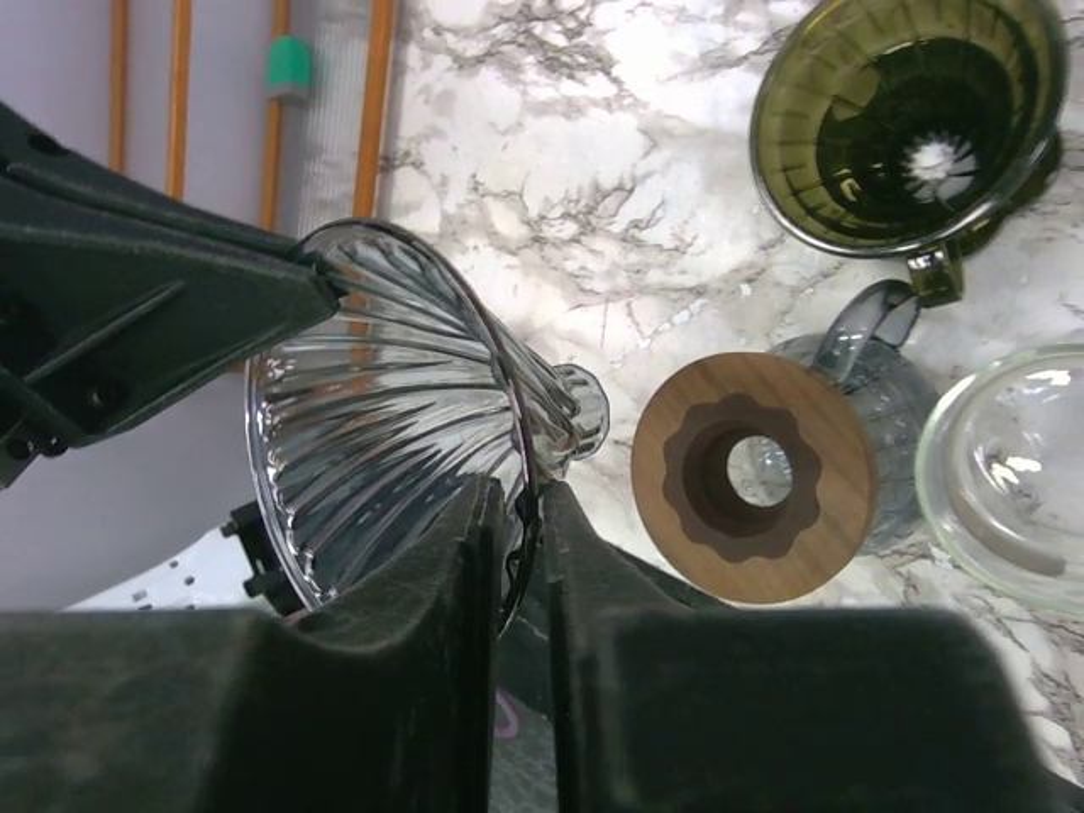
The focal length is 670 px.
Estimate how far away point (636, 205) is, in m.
0.410
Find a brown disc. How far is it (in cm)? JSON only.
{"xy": [742, 551], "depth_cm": 26.2}
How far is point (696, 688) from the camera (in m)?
0.030
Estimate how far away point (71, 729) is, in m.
0.030
